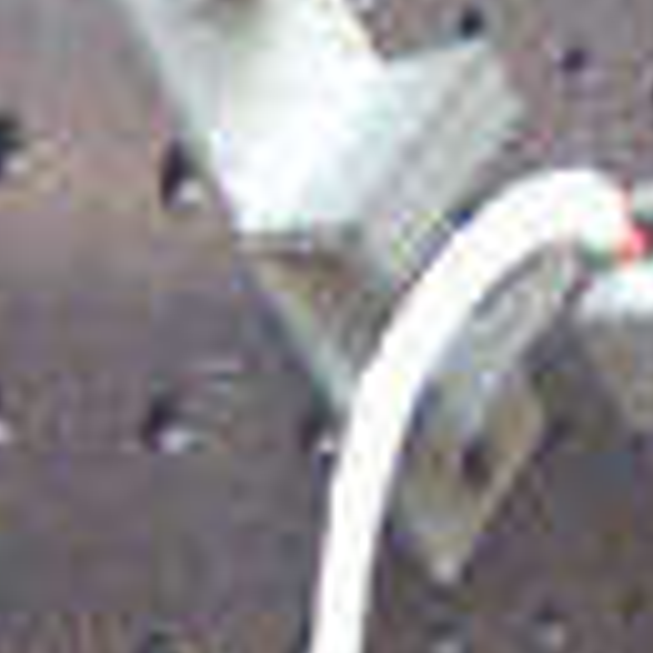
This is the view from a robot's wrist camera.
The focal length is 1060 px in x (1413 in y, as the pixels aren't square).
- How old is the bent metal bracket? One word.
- Unknown
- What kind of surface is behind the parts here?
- It's a dark panel with a pattern of round holes.
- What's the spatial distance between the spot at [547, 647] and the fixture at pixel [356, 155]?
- Approx. 8.2 centimetres
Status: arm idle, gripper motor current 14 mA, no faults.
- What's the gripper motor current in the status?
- 14 mA
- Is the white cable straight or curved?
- It's curved, bending over near the top.
